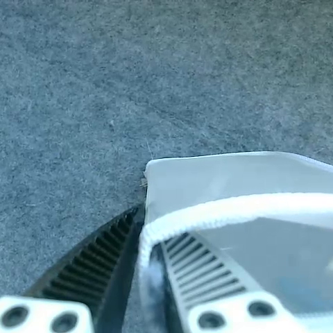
Input: Please verify whether the lens is less than 4.8 inches from the spot at (203, 283). True or false?
Output: true
Input: Determine whether the spot at (120, 43) is positioned farther from the camera than the spot at (170, 226). True or false?
Output: true
Input: Determine the additional camera distance of the spot at (109, 25) over the spot at (162, 288).
Output: about 6.4 inches
Input: Less than 7 inches between the lens and the spot at (65, 80)? True or false?
Output: false
Input: How far back from the lens is the spot at (11, 196)?
Output: about 9.5 inches
Input: How far is the spot at (120, 43) from the spot at (162, 288)?
Output: about 8.6 inches
Input: If I drew a straight line from the spot at (109, 25) to the spot at (203, 283), how long would it be?
Output: about 9.5 inches
